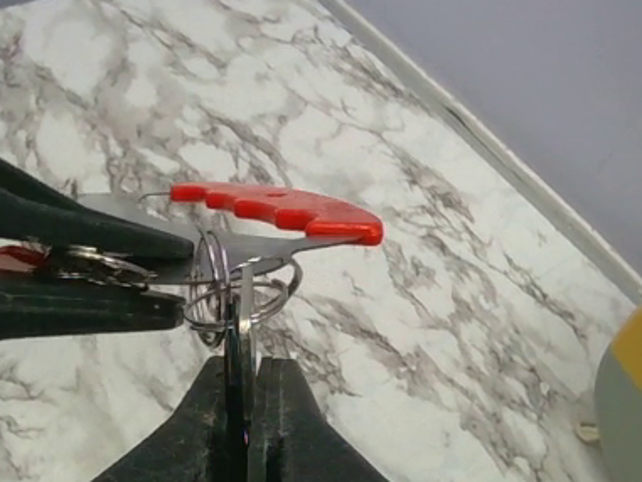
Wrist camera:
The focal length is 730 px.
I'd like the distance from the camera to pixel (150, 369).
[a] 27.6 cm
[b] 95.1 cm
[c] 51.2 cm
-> [c]
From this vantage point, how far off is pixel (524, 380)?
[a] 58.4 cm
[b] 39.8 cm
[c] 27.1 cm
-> [a]
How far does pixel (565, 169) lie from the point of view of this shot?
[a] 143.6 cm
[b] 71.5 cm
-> [b]
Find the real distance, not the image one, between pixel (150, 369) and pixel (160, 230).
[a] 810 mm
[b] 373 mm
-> [b]
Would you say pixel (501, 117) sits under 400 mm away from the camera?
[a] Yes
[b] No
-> [b]
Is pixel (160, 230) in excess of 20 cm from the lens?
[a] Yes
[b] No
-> [b]
